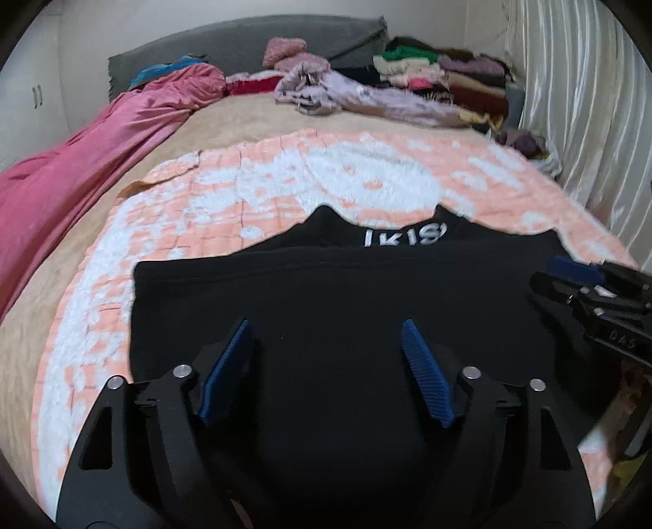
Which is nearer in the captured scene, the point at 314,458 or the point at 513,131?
the point at 314,458

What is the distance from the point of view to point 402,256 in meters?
0.18

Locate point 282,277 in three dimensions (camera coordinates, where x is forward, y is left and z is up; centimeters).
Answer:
(16.1, 2.8, -1.2)

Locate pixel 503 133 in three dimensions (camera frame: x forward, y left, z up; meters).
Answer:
(1.161, -1.148, 0.811)

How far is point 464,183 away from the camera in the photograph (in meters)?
0.34

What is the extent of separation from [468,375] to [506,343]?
0.332 ft

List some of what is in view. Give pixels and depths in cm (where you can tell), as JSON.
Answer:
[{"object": "pale curtain", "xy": [579, 102]}, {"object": "black garment", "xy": [326, 293], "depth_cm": 15.4}]

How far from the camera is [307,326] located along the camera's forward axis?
138mm

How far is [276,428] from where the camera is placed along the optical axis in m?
0.09

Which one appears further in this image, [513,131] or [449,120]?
[513,131]

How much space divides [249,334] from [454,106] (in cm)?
175.0

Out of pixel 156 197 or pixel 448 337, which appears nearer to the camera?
pixel 448 337

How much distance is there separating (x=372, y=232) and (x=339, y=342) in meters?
0.11

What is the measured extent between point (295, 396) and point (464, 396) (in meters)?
0.08

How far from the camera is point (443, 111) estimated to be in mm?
625

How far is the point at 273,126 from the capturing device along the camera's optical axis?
561mm

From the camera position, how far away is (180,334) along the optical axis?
128 mm

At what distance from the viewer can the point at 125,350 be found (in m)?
0.14
